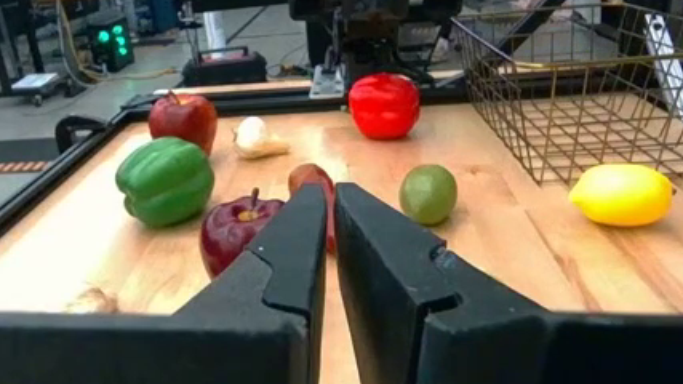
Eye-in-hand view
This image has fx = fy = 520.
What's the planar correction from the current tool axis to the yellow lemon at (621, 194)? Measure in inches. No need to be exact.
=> 10 in right, then 5 in down
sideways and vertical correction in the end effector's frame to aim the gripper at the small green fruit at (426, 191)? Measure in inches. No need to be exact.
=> 4 in right, then 6 in down
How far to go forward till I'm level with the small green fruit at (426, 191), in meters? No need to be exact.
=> 0.30 m
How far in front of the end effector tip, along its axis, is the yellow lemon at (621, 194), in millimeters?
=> 266 mm
